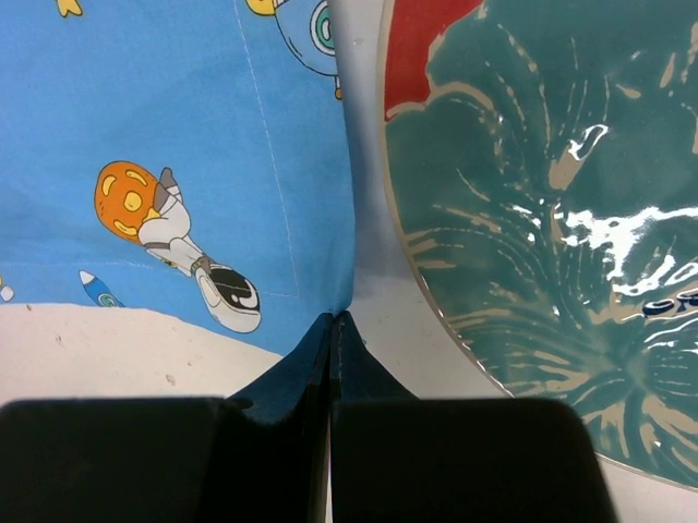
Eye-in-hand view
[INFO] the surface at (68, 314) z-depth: 10.2 in
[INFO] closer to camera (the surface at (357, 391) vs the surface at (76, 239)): the surface at (357, 391)
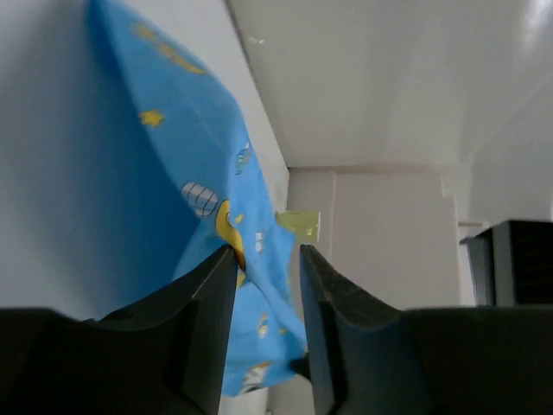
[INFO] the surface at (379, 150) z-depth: 37.6 in
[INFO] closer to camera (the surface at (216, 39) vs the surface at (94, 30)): the surface at (94, 30)
